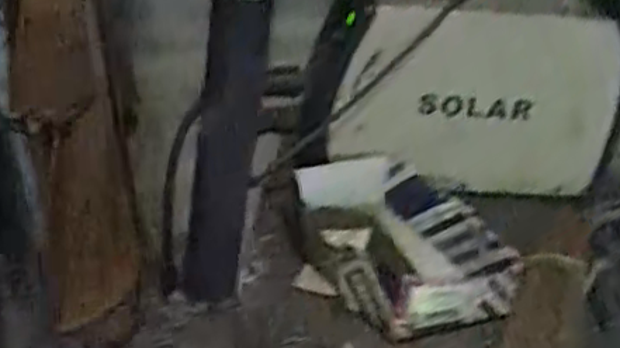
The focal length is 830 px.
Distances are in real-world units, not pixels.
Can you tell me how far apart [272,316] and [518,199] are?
38.7 cm

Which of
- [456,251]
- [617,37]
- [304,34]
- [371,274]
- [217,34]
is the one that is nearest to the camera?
[217,34]

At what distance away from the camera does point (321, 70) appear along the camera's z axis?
38.83 inches

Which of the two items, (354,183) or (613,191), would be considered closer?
(354,183)

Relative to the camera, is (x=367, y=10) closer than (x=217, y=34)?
No

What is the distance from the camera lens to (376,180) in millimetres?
959

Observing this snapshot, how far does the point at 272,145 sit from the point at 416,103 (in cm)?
21.3

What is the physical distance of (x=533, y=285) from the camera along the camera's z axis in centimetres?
81.1

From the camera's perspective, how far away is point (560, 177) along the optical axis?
99.9cm

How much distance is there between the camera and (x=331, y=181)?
3.067 ft

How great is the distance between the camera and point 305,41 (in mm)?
1213

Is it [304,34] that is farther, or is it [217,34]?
[304,34]

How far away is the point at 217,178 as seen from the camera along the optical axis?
0.964 m

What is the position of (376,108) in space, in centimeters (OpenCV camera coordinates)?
(7.2, -7.2, 91.9)

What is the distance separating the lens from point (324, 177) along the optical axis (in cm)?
93.1

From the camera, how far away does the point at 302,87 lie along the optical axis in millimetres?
1006

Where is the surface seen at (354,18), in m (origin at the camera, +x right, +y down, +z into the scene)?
(0.049, -0.171, 0.917)

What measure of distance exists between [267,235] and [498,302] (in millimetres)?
272

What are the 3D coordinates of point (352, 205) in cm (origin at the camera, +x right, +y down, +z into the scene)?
(4.7, 3.6, 94.0)

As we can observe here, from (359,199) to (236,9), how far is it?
371mm

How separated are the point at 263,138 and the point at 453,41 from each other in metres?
0.266

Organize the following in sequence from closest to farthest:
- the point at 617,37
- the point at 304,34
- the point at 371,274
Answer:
the point at 371,274 → the point at 617,37 → the point at 304,34

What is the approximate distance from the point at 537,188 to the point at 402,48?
10.13 inches
